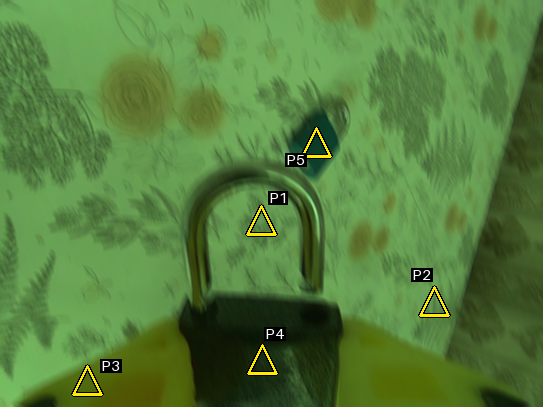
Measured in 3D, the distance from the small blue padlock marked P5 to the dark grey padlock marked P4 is 0.24 m.
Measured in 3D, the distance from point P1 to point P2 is 0.38 m.
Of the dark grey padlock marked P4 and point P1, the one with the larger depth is point P1.
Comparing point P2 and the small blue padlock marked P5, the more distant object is point P2.
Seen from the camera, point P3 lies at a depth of 0.07 m.
